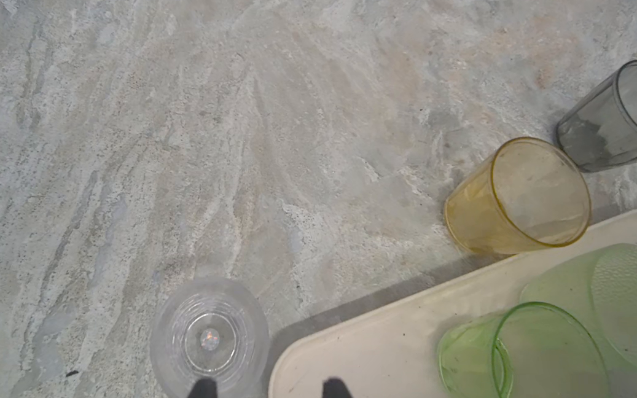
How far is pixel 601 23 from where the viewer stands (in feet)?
1.60

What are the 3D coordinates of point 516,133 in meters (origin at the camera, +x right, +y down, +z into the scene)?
(0.186, -0.060, 0.414)

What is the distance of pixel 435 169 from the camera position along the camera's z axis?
0.38 m

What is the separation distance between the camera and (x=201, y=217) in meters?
0.32

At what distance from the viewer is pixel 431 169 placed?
1.245 ft

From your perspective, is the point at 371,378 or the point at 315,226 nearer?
the point at 371,378

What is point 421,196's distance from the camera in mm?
369

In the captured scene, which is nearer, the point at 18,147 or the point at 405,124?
the point at 18,147

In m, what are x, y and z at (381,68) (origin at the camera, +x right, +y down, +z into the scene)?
(0.058, -0.118, 0.398)

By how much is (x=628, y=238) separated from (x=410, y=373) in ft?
0.79

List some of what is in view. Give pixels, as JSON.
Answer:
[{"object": "small clear glass", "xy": [210, 339]}]

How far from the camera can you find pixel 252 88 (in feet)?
1.18

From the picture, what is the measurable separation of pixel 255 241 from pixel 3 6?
0.962 feet

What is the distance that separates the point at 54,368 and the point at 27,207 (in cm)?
10.9

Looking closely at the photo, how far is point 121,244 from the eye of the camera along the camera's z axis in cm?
29.5

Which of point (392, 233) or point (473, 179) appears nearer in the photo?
point (473, 179)

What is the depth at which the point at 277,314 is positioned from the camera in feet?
1.02

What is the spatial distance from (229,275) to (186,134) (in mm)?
114
